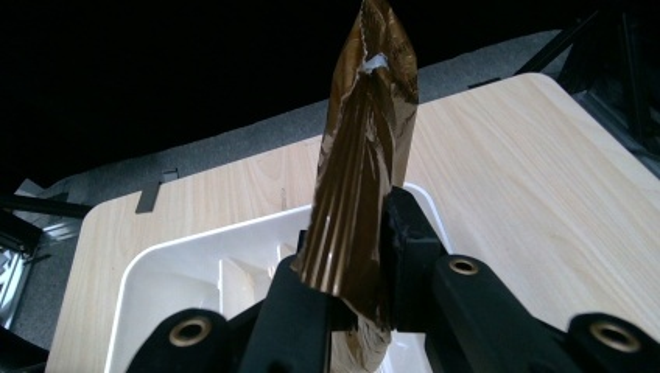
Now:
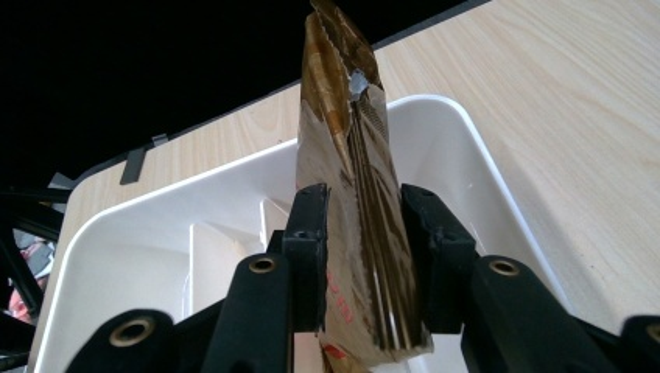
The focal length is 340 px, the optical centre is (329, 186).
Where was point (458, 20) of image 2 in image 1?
[431, 106]
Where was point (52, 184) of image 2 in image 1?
[20, 191]
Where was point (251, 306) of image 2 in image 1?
on the gripper
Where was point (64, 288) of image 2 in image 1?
[123, 306]
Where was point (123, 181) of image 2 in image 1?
[139, 210]
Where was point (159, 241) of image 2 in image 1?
[188, 271]
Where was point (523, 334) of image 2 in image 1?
on the gripper
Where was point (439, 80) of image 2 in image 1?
[414, 153]
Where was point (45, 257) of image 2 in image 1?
[1, 266]
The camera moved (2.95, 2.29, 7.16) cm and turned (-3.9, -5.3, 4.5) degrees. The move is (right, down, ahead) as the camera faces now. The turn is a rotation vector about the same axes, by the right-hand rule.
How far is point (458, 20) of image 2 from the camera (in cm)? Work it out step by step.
Same point in image 1: (431, 106)
Lens distortion: small
With the camera's turn undone = (431, 106) rotated by (3.9, 5.3, -4.5) degrees = (461, 69)
Parallax in y = 69 - 20 = 49 px
Pixels from centre = 69 - 186 = -117 px
Depth = (focal length · move down - pixels from centre · move ahead) / parallax = (340 · 2.29 - (-117) · 7.16) / 49 = (778.6 - (-837.72)) / 49 = 1616.32 / 49 = 33.0 cm
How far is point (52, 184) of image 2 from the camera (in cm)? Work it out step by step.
Same point in image 1: (20, 191)
Lens distortion: small
With the camera's turn undone = (20, 191) rotated by (3.9, 5.3, -4.5) degrees = (74, 190)
Parallax in x = 74 - 52 = 22 px
Pixels from centre = 74 - 329 = -255 px
Depth = (focal length · move right - pixels from centre · move ahead) / parallax = (340 · 2.95 - (-255) · 7.16) / 22 = (1003 - (-1825.8)) / 22 = 2828.8 / 22 = 128.6 cm
